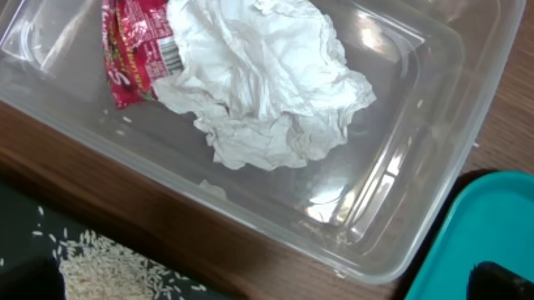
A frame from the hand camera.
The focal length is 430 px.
Should the robot shift its gripper right or left to make more space between the gripper and the red wrapper?
A. left B. right
B
Is it true that the white tissue is more than 0.6 inches off the gripper's pointing axis?
A. No B. Yes
B
